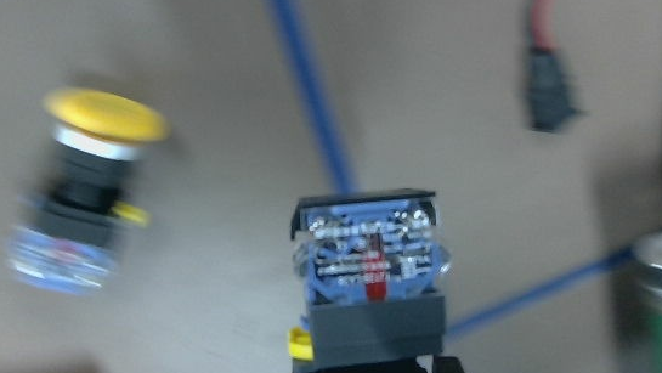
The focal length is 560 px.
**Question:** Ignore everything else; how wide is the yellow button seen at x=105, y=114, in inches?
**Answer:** 0.7 inches

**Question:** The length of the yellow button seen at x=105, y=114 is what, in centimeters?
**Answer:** 4.8 centimeters

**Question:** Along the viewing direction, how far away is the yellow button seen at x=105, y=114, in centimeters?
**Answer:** 22.5 centimeters

